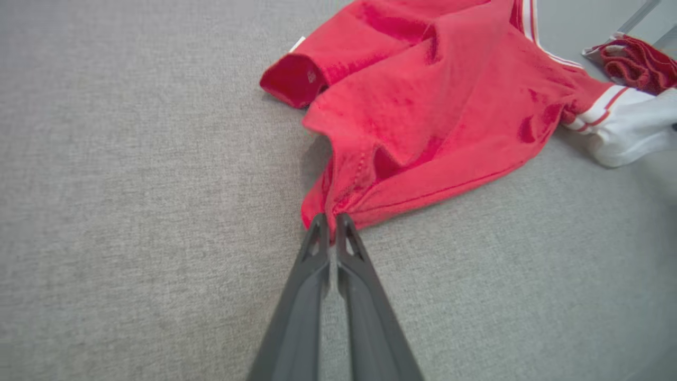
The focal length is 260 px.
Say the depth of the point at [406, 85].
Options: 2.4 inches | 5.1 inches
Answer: 5.1 inches
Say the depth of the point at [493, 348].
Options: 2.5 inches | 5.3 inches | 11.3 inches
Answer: 5.3 inches
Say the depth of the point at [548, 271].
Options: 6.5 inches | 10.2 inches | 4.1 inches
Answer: 6.5 inches
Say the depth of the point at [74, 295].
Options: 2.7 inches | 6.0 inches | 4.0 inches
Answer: 4.0 inches
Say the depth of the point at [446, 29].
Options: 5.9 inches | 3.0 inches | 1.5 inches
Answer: 5.9 inches
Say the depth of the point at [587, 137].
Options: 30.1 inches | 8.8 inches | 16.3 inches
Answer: 8.8 inches
